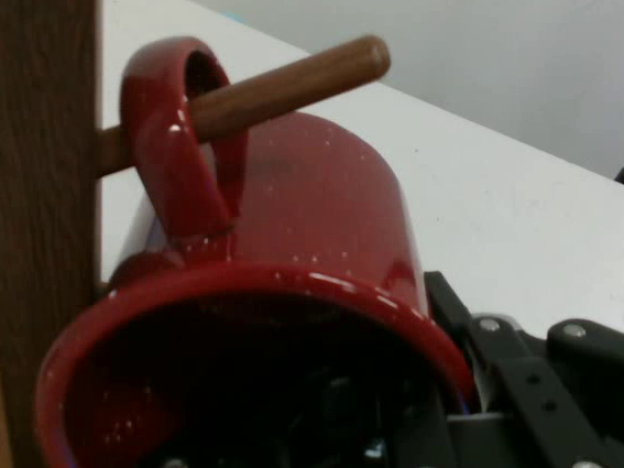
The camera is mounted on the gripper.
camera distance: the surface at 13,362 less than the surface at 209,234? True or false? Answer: false
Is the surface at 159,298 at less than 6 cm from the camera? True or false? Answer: false
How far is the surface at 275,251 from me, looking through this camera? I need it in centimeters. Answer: approx. 12.3 cm
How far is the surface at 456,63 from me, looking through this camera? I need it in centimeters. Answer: approx. 86.6 cm
